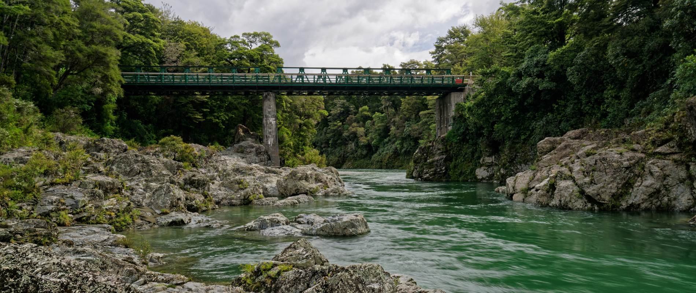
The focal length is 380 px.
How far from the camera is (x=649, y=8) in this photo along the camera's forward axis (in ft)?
66.2

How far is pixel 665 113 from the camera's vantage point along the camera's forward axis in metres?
16.3

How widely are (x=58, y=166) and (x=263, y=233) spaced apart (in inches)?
343

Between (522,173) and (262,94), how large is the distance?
29.2 metres

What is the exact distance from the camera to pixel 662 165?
46.7ft

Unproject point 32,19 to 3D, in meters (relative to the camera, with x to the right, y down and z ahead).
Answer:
(-19.81, -7.95, 23.91)

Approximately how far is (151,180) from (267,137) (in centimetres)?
2420

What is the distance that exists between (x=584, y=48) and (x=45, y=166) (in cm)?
2849

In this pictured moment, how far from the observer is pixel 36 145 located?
1742 centimetres

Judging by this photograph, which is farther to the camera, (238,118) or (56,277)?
(238,118)

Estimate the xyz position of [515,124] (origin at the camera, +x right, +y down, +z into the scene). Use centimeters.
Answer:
(1365, -181, 3105)

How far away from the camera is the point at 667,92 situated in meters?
17.8

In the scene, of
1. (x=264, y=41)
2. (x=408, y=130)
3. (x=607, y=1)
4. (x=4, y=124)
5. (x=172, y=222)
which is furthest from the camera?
(x=408, y=130)

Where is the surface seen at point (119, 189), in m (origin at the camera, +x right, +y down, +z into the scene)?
(-8.72, 1.63, 14.52)

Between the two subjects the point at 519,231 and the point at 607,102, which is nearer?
the point at 519,231

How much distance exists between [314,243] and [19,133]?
16.8 metres

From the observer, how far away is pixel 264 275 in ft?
18.6

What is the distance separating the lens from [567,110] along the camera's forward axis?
2600 centimetres

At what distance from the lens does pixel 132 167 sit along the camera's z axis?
18266 mm

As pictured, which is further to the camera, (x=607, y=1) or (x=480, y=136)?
(x=480, y=136)

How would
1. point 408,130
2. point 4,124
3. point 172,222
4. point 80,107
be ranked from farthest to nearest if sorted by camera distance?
point 408,130, point 80,107, point 4,124, point 172,222

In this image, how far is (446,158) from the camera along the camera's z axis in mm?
38438

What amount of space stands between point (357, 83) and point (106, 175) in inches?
1110
